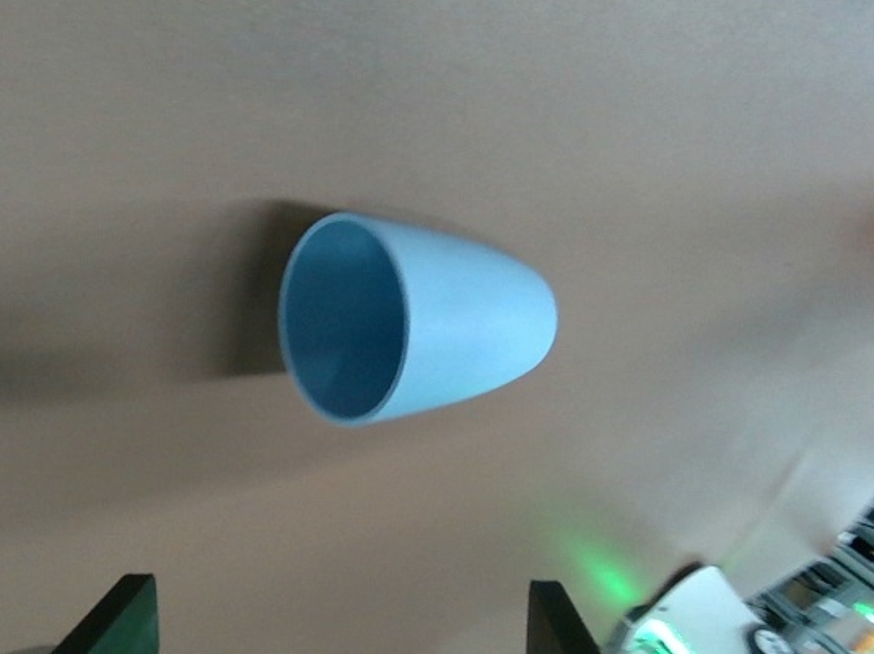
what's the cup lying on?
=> it's lying on a plain greyish-beige surface.
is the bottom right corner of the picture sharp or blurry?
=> it's rather blurry down there.
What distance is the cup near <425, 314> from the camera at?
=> 21.4cm
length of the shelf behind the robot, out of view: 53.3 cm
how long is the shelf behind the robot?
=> the shelf behind the robot is 53.3 cm long.
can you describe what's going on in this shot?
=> a light blue cup is lying on its side on a plain beige-grey surface, with its open end facing left and a dark shadow beside it. two dark gripper fingers poke in at the bottom edge. at the lower right there's a green glow and some blurry white and grey equipment.
